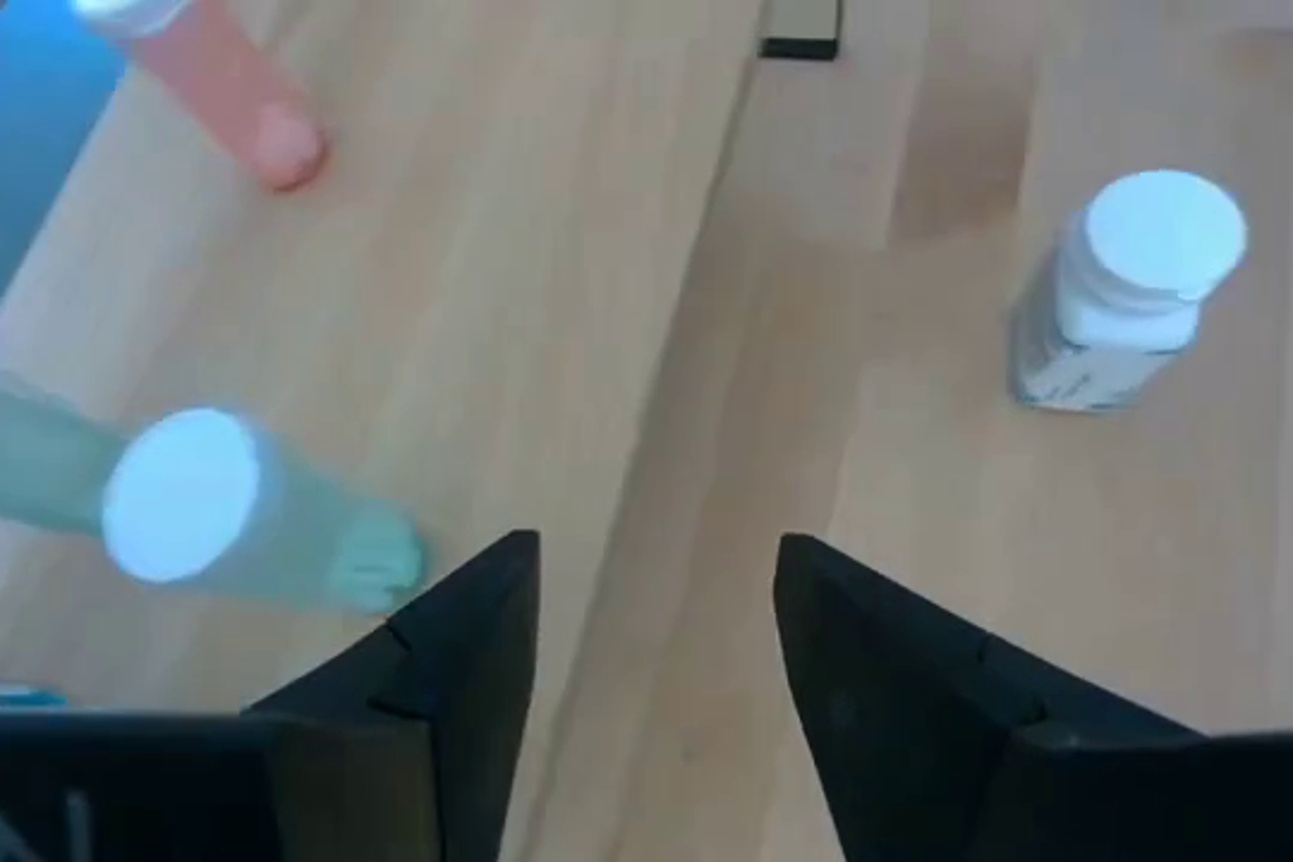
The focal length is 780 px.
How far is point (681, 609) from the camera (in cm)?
29.6
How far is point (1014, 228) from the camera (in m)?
0.31
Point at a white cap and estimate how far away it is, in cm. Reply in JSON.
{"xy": [183, 489], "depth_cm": 11.3}
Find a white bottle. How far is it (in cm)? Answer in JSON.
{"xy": [1155, 240], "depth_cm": 21.3}
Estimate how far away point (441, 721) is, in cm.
6.2
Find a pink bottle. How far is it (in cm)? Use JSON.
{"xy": [183, 37], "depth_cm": 16.5}
